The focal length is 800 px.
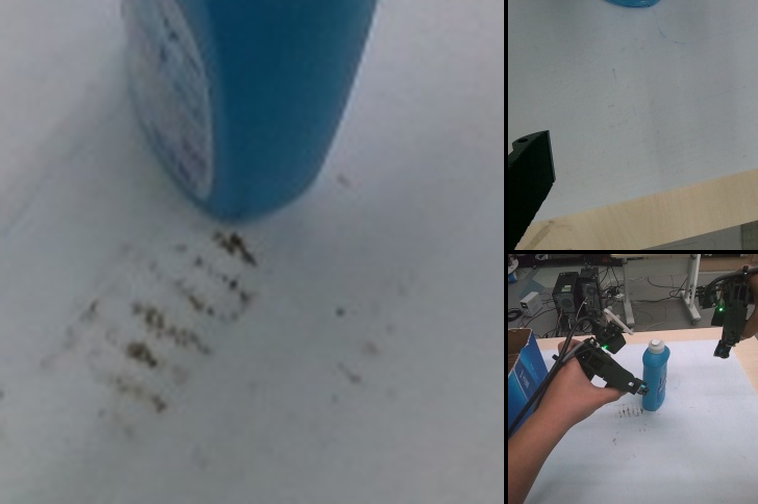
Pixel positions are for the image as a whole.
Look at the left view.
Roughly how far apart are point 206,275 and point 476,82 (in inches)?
4.75

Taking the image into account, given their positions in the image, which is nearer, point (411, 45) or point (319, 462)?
point (319, 462)

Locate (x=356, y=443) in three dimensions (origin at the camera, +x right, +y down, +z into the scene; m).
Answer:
(0.033, 0.060, 0.251)

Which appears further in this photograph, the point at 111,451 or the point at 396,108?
the point at 396,108

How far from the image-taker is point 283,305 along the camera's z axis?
259 millimetres

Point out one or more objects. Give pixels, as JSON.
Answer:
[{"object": "pale label", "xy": [162, 45]}]

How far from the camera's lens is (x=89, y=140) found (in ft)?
0.880

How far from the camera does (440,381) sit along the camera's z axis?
257 mm

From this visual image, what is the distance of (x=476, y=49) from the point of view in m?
0.286

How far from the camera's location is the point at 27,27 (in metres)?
0.277

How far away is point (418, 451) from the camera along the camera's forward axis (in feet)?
0.826

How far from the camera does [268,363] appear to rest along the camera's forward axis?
0.255 m

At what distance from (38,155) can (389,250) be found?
0.400ft

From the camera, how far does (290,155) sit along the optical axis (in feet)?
0.695

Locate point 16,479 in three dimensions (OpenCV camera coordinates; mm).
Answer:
(-70, 68, 241)

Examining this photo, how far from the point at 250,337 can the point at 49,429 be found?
6.8 centimetres

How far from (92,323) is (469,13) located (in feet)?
0.578

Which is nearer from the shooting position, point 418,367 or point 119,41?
point 418,367
